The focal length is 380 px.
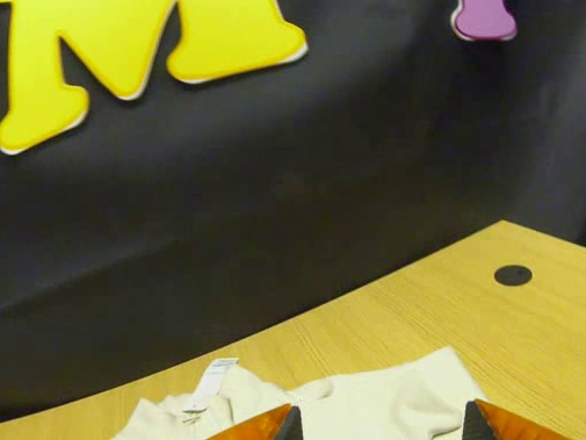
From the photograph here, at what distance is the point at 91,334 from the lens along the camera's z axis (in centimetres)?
41.7

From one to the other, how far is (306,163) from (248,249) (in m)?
0.14

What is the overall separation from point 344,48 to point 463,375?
0.42 metres

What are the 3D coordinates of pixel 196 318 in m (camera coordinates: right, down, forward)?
(-0.130, 0.140, 0.459)

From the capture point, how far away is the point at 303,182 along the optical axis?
440mm

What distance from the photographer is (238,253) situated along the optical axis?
0.45 metres

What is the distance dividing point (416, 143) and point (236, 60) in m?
0.26

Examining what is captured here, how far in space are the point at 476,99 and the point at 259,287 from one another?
1.415 ft

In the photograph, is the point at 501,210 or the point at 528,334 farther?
the point at 501,210

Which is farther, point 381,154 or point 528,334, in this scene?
point 381,154

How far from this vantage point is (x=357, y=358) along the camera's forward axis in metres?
0.38

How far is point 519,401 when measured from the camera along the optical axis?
245 mm

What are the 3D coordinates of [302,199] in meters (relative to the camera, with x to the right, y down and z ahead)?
(0.011, -0.029, 0.449)

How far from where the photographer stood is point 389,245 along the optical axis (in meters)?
0.51

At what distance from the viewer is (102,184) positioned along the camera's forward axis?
38.0cm

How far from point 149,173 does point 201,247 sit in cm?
11.7

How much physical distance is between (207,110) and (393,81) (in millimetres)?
228

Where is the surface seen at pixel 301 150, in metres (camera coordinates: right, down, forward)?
(0.007, -0.092, 0.428)

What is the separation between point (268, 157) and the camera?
1.395ft

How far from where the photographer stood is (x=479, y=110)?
0.48m
